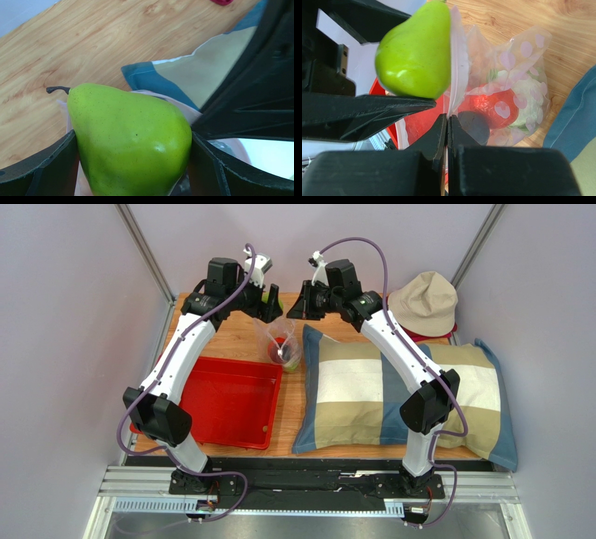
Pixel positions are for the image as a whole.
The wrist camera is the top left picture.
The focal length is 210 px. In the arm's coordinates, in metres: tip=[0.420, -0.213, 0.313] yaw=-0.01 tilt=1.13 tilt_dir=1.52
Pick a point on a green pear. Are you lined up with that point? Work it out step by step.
Green pear: pixel (130, 147)
Spot straight below the gripper: (135, 136)
Offset right in the picture ≈ -0.005 m
Offset up in the picture ≈ -0.010 m
Picture right, in the arm's axes = (cos(yaw), sin(yaw)) = (cos(-0.01), sin(-0.01)) = (1.000, -0.010)
Picture up, in the arm's axes = (-sin(yaw), cos(yaw)) = (0.010, 1.000)
Move = offset right × picture right + offset up × picture up = -0.005 × (1.000, -0.010) + (-0.010) × (0.010, 1.000) = (-0.005, -0.010) m
Target = tip + move = (0.420, -0.213) + (-0.005, -0.010) = (0.415, -0.223) m
Length of the move = √((-0.005)² + (-0.010)²) = 0.011 m
Lined up (within 0.02 m)? 0.011 < 0.02, so yes
